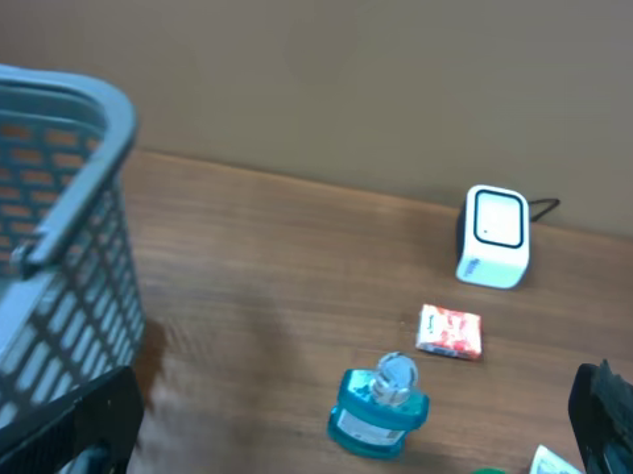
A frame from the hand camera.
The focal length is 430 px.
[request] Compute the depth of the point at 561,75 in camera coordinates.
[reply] approximately 0.513 meters
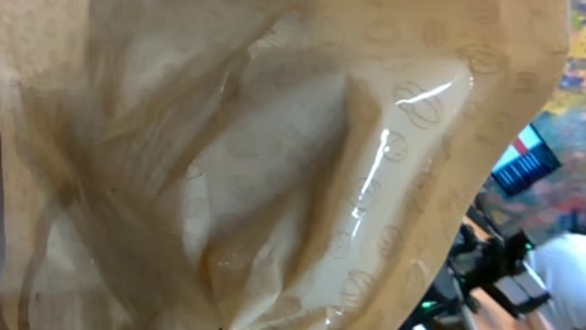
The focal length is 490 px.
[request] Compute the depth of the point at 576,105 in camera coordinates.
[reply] approximately 2.711 meters
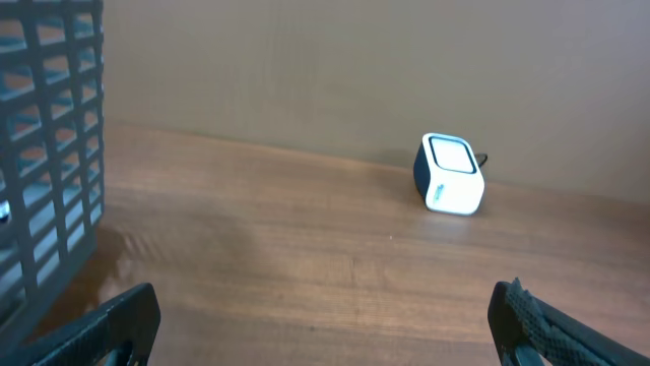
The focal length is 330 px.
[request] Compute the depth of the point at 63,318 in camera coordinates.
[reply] approximately 0.263 meters
